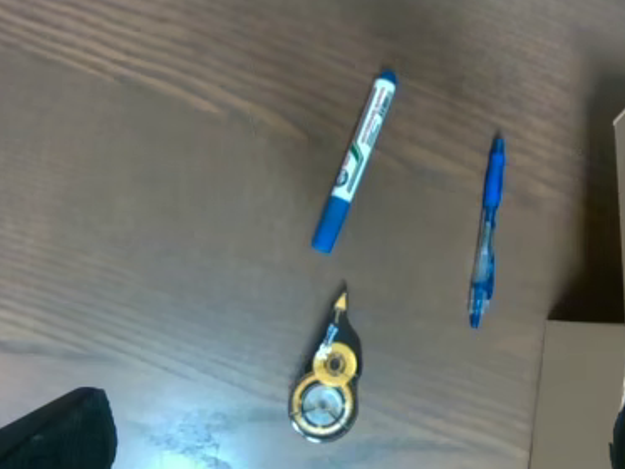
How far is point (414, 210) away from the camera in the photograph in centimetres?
39.2

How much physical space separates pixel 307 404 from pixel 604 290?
0.236 metres

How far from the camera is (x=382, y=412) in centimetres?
37.5

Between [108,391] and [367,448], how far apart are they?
0.176 metres

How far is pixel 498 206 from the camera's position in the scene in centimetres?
39.5

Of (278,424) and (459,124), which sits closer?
(278,424)

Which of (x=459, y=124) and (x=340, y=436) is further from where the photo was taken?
(x=459, y=124)

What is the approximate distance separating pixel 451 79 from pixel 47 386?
1.155 feet

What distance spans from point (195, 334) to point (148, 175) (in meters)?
0.114

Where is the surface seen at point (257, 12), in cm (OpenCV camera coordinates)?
(-4.0, -16.3, 40.2)

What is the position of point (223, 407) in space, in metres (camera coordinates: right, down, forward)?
(-0.058, 0.115, 0.370)

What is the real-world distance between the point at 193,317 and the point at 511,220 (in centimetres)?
23.8

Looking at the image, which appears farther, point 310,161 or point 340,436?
point 310,161

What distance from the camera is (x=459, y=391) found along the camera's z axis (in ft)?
1.245

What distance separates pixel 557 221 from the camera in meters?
0.397

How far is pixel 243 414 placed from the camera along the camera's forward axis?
371 millimetres

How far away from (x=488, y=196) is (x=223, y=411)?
0.239 m

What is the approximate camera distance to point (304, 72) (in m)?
0.399

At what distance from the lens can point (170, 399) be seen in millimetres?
369

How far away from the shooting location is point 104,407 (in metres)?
0.100

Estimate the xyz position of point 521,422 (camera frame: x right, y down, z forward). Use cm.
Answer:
(15.0, 13.5, 37.9)
